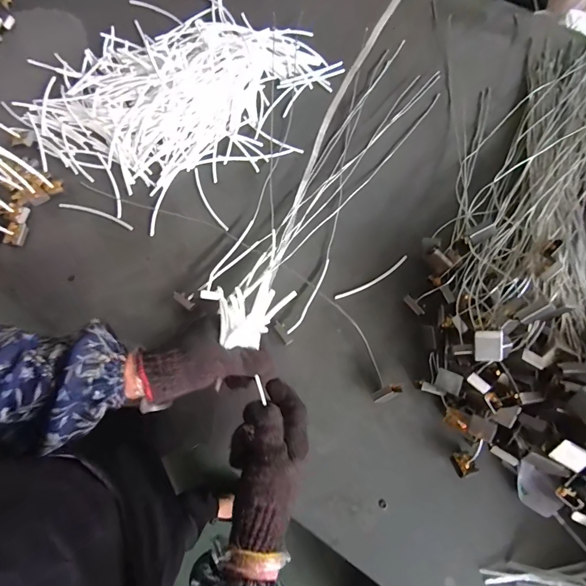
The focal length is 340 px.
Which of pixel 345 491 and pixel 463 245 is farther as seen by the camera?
pixel 463 245

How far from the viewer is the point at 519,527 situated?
0.414 meters

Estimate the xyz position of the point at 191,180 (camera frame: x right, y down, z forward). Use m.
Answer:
(-0.168, -0.185, 0.564)

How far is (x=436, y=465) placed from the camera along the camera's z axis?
1.418 ft

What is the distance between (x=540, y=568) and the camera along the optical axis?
39.5 cm

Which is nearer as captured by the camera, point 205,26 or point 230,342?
point 230,342

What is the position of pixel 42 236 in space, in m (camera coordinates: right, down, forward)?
(-0.398, -0.089, 0.543)

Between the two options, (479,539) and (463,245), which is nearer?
(479,539)

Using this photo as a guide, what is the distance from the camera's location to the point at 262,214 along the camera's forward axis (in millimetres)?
533

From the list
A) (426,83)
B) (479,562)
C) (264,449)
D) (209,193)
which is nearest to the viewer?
(264,449)

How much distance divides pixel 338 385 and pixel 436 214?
31.1cm

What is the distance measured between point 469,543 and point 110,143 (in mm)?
777

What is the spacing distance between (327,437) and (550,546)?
28.4cm

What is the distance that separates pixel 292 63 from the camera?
0.630 meters

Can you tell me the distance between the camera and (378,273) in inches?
20.41

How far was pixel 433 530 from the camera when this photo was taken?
41.7 centimetres

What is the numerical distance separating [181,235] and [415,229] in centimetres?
36.7

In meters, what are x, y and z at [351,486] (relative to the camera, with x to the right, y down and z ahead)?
(0.074, 0.245, 0.434)

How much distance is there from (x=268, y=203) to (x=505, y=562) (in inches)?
22.05

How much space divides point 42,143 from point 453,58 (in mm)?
749

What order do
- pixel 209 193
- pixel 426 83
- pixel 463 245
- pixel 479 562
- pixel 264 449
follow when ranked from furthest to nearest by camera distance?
pixel 426 83
pixel 209 193
pixel 463 245
pixel 479 562
pixel 264 449

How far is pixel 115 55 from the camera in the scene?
63.1cm

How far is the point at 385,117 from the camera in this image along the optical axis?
1.953 feet
